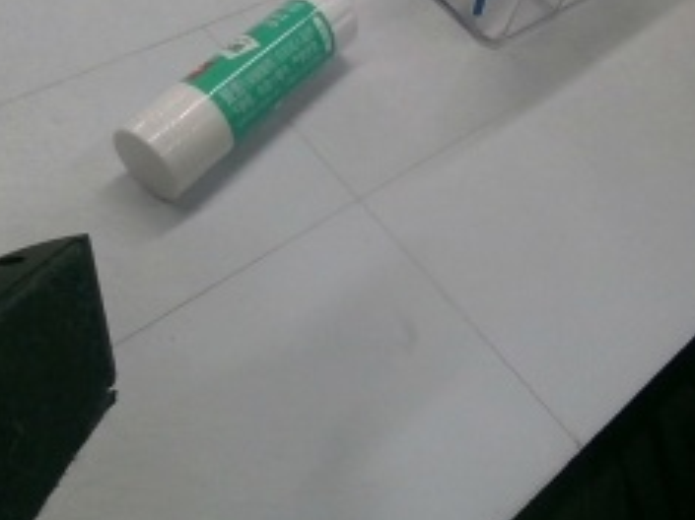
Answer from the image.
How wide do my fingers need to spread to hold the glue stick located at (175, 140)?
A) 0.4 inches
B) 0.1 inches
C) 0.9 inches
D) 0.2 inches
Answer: C
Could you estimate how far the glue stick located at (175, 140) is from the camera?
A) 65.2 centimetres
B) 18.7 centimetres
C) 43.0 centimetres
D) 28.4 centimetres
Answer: B
